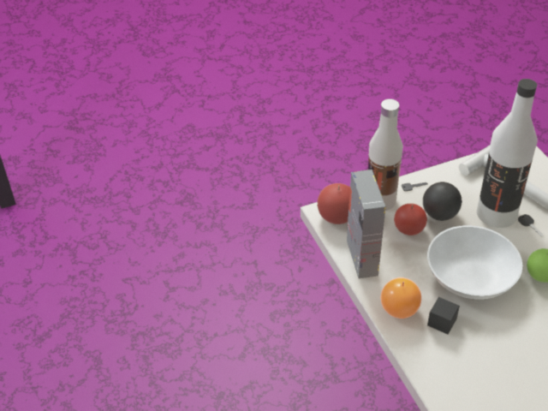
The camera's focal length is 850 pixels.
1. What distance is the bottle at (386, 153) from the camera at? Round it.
1.5 m.
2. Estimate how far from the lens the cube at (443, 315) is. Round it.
1.4 m.
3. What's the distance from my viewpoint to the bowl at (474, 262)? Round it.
1.5 m.
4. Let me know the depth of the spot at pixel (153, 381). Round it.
2.1 m.
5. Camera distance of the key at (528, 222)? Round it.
1.6 m.
